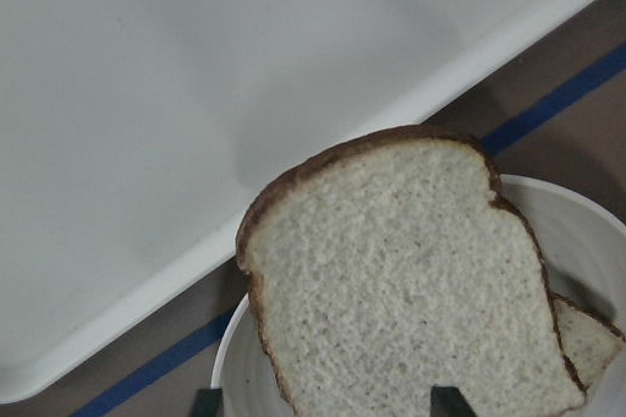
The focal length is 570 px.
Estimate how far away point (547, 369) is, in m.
0.205
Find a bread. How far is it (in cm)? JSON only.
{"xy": [394, 267], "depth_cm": 19.4}
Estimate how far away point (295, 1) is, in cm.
20.0
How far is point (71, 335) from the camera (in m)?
0.243
